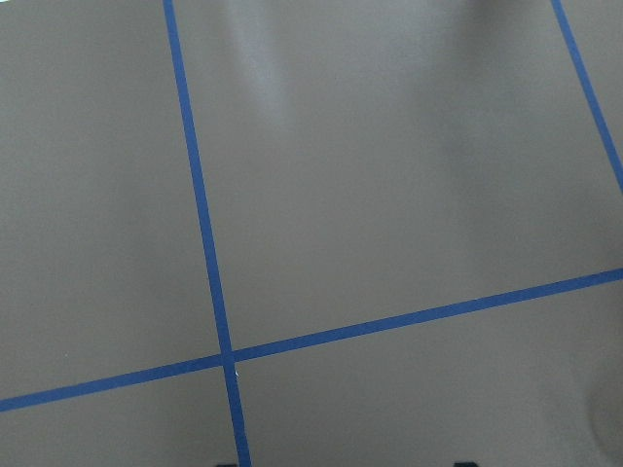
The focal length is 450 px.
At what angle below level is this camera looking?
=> 79°.
